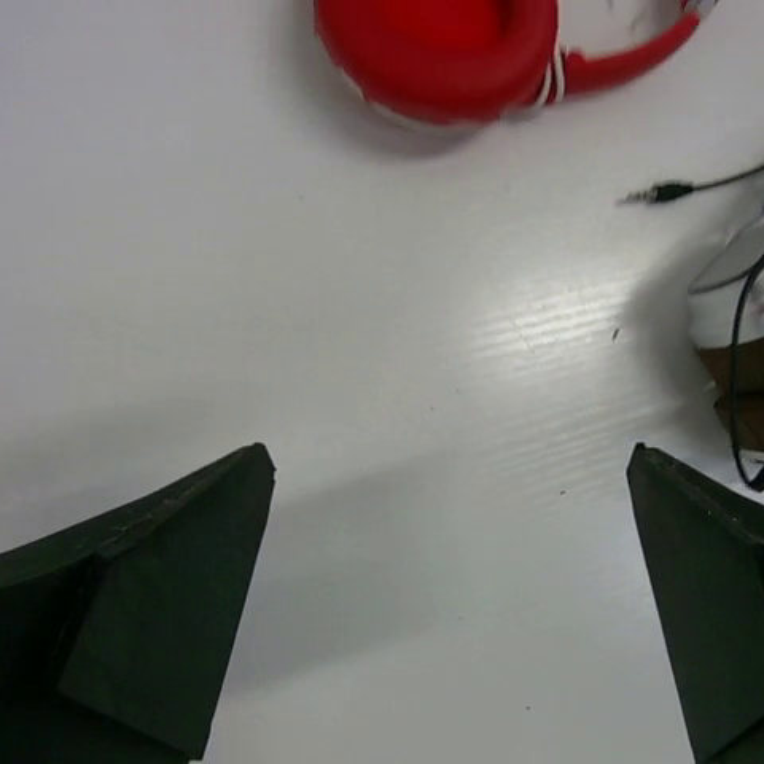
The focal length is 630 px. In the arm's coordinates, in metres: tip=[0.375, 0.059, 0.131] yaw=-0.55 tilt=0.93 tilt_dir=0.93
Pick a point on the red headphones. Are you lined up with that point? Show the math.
Red headphones: pixel (436, 62)
Going straight down, the gripper lands at: (426, 439)
Offset right in the image: about 0.003 m
Offset up in the image: about 0.141 m
Image right, in the arm's axes = (cos(yaw), sin(yaw)) = (cos(-0.55), sin(-0.55)) = (0.853, -0.523)
Image up, in the arm's axes = (-sin(yaw), cos(yaw)) = (0.523, 0.853)
Move = offset right * image right + offset up * image up = 0.003 * (0.853, -0.523) + 0.141 * (0.523, 0.853) = (0.076, 0.119) m
Goal = tip + move = (0.375, 0.059) + (0.076, 0.119) = (0.451, 0.178) m
Length of the move = sqrt(0.076^2 + 0.119^2) = 0.141 m
Lined up (within 0.02 m)? 0.141 >= 0.02, so no
